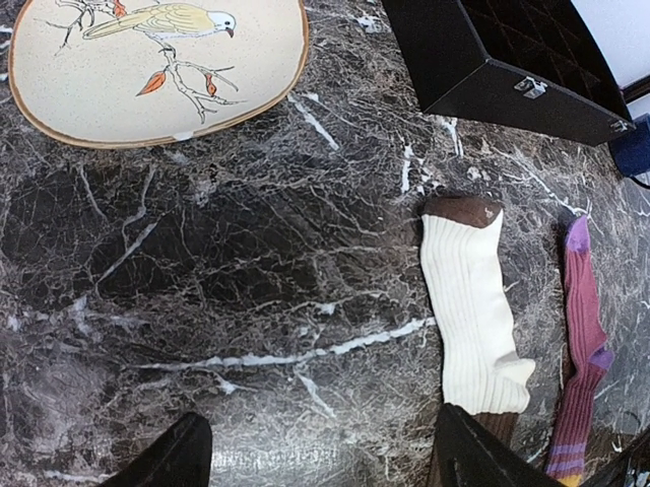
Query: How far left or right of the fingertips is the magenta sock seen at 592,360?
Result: 294 mm right, approximately.
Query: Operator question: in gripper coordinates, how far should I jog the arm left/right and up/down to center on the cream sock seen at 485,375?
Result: Move 122 mm right and 94 mm down.
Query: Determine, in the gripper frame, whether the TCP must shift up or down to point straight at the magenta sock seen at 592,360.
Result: You'd move down.
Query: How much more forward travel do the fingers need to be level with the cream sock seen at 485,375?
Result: I'd say 104 mm.
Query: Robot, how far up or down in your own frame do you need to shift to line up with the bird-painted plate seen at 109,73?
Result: Looks like 111 mm up.
